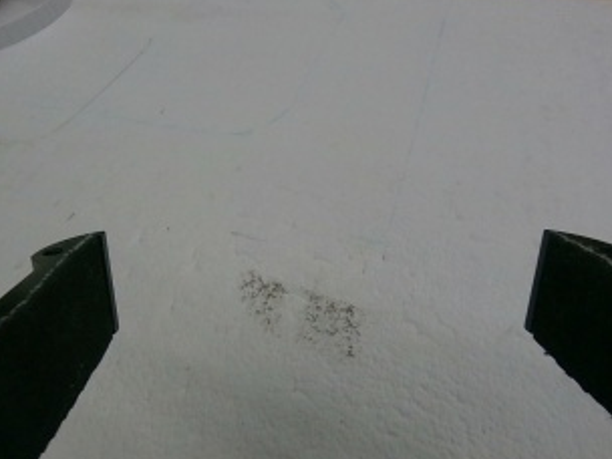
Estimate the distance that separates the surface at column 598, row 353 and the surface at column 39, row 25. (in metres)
0.428
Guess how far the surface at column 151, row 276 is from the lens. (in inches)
7.2
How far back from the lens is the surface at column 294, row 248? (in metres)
0.190
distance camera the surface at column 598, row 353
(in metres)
0.081
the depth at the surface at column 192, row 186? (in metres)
0.218
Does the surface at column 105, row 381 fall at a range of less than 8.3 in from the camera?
Yes.
